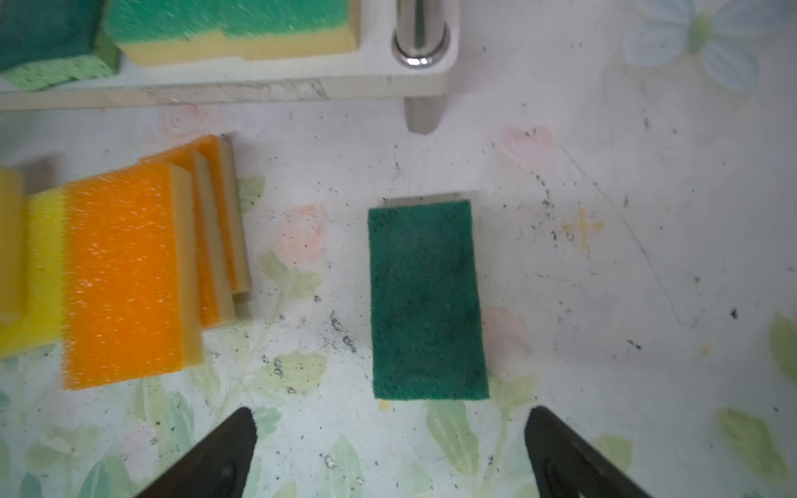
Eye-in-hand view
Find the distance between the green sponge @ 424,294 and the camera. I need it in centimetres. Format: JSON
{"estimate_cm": 17.8}

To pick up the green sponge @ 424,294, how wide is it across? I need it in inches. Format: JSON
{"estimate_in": 2.7}

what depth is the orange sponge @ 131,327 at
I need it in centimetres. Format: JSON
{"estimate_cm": 15.3}

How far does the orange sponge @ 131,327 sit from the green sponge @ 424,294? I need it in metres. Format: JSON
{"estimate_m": 0.167}

